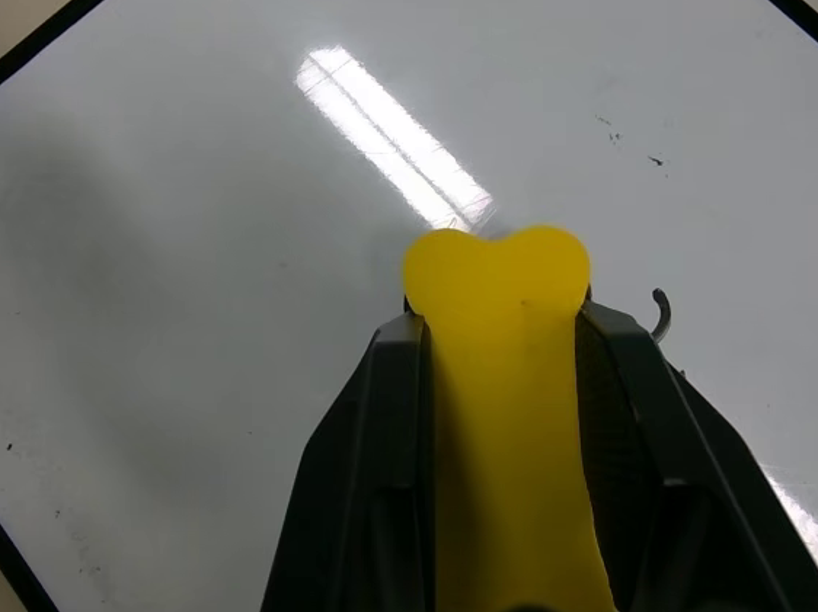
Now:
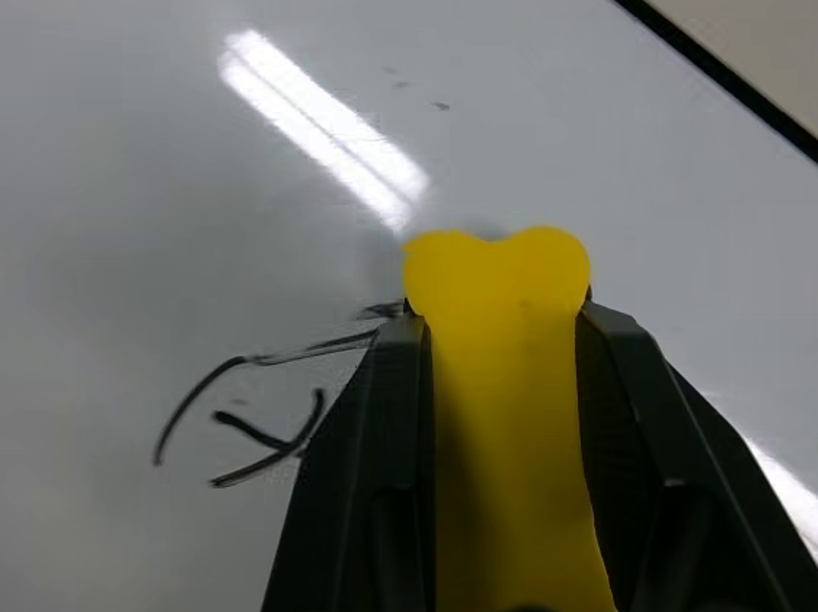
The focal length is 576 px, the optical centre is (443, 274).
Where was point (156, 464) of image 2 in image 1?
hidden
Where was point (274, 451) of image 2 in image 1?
hidden
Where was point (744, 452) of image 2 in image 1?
on the gripper
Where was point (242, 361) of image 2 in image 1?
hidden
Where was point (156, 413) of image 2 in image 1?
hidden
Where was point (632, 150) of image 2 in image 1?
out of view
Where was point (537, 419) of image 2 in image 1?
moved
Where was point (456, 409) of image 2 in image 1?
moved
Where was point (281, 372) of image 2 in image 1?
hidden
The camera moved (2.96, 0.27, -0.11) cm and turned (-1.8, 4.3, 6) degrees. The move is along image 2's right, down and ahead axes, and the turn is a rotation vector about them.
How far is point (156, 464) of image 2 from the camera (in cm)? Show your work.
In image 1: hidden, so can't triangulate
Depth ≈ 10.5 cm
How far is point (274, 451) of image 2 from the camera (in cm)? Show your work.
In image 1: hidden, so can't triangulate
Depth ≈ 10.6 cm
